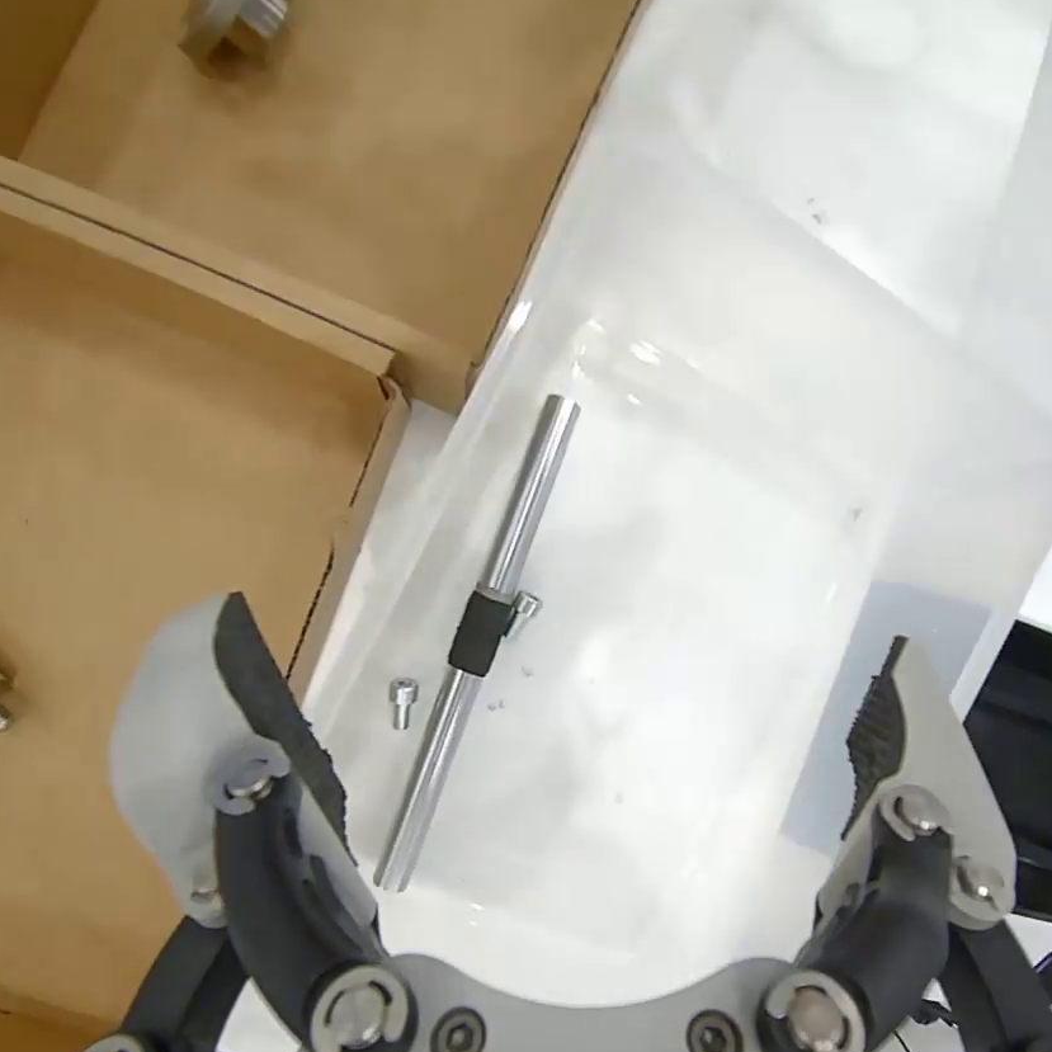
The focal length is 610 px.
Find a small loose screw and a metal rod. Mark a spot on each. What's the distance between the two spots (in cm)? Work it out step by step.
Small loose screw: pixel (400, 697), depth: about 26.6 cm
Metal rod: pixel (504, 552), depth: about 26.6 cm
Gap in the image plane: about 7.8 cm
Depth gap = 26.6 - 26.6 = 0.0 cm
Straight-line distance = sqrt(gap in the image plane^2 + depth gap^2) = sqrt(7.8^2 + 0.0^2) = 7.8 cm
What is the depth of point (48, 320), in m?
0.230
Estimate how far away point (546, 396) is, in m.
0.270
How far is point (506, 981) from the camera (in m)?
0.288
